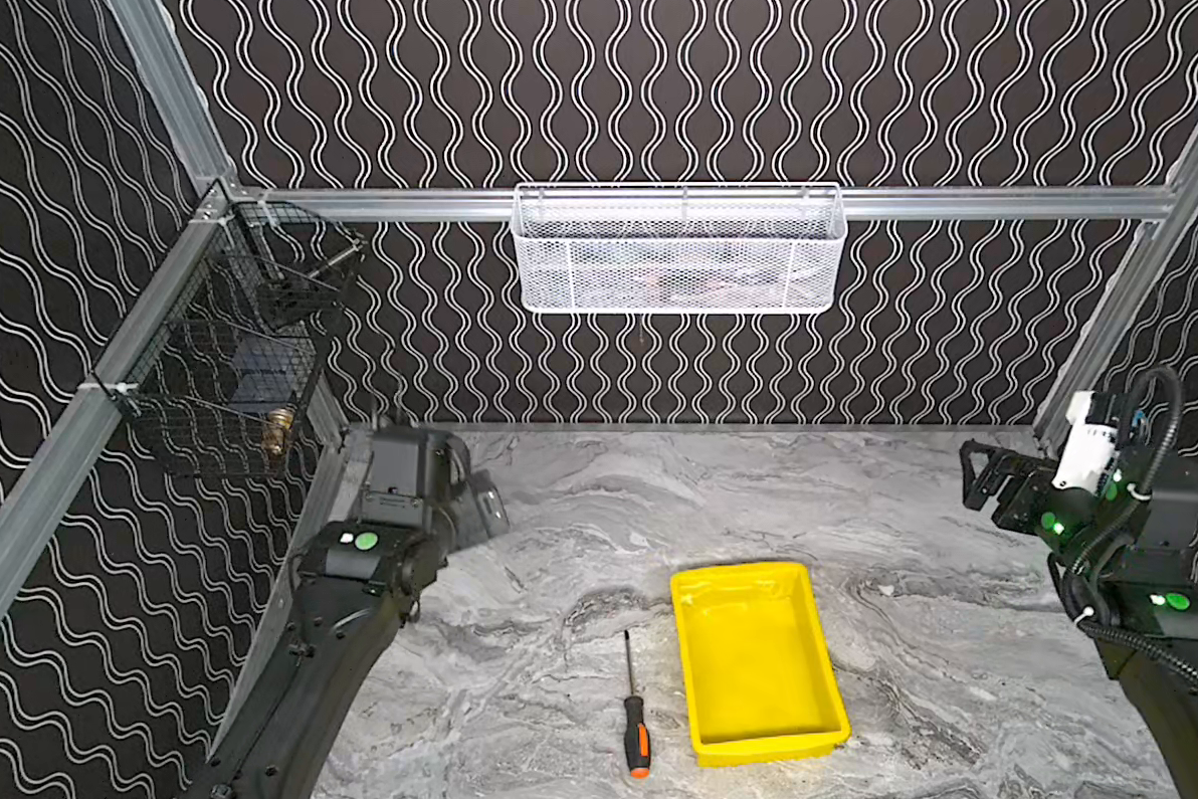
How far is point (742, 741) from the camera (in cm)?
84.1
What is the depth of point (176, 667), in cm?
86.7
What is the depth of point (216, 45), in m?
0.830
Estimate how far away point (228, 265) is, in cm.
98.8
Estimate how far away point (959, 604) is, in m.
1.031
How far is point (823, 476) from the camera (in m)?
1.171
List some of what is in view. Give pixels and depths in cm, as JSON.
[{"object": "white wire mesh basket", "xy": [703, 249], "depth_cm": 61.6}, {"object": "black wire basket", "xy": [224, 376], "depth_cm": 95.8}]
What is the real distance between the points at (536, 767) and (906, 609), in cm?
52.7
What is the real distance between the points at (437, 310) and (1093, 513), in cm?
89.1
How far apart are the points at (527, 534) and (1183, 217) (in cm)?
95.6
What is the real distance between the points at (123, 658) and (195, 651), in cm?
12.7
